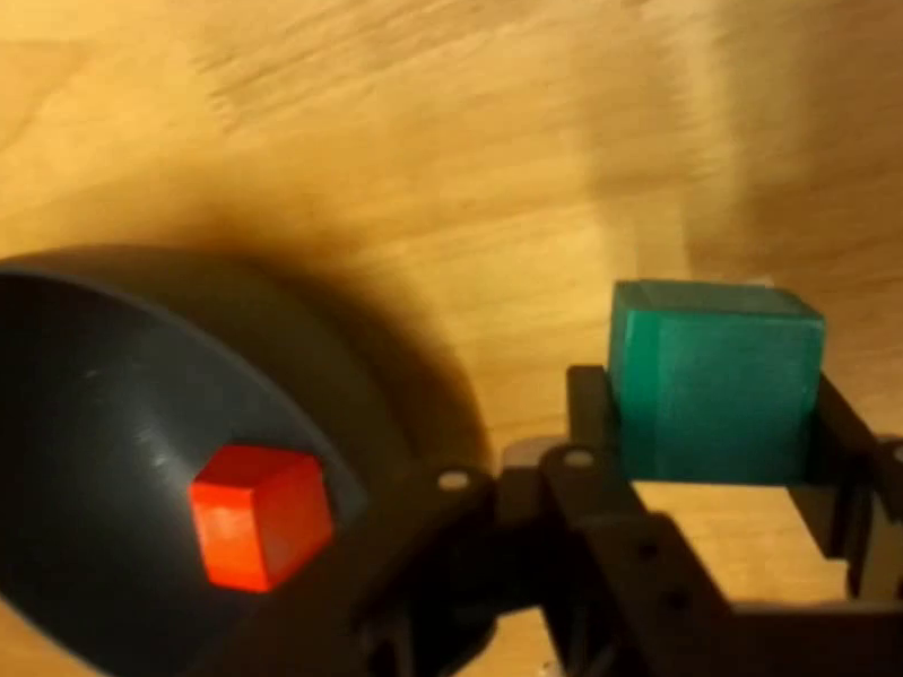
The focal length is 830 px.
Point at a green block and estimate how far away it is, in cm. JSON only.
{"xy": [721, 390], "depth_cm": 14.7}
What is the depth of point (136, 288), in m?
0.195
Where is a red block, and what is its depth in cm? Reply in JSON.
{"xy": [260, 518], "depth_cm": 27.5}
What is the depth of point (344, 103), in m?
0.226
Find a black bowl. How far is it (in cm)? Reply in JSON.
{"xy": [52, 436], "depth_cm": 29.0}
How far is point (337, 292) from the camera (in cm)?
25.9
